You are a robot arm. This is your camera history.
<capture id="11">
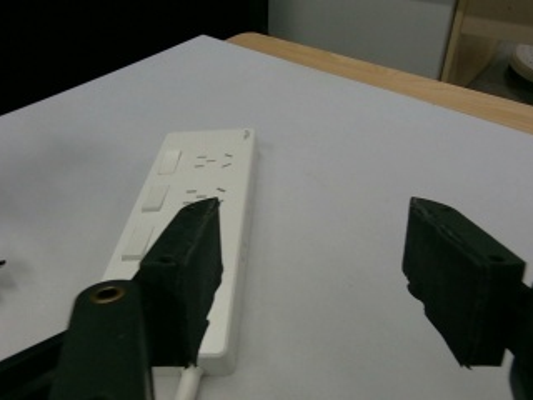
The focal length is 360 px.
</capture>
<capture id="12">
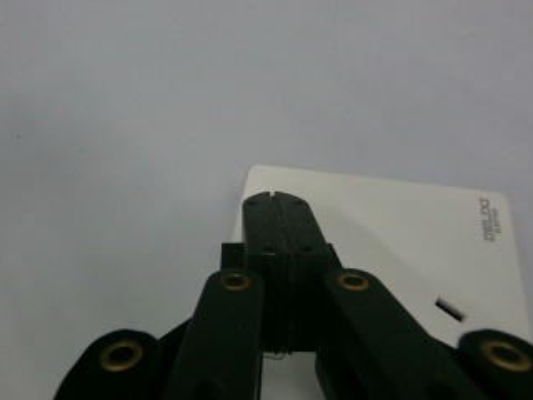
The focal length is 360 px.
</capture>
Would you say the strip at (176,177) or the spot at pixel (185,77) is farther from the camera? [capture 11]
The spot at pixel (185,77)
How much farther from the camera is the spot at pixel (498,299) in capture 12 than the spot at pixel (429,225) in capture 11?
2.0 centimeters
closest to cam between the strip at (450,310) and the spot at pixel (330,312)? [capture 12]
The spot at pixel (330,312)
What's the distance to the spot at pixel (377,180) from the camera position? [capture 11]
Roughly 30.4 centimeters
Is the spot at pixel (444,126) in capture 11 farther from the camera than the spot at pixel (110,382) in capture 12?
Yes
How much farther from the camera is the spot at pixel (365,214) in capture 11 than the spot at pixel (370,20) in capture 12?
7.2 centimeters
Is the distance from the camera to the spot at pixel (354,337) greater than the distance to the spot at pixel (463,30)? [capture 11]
No
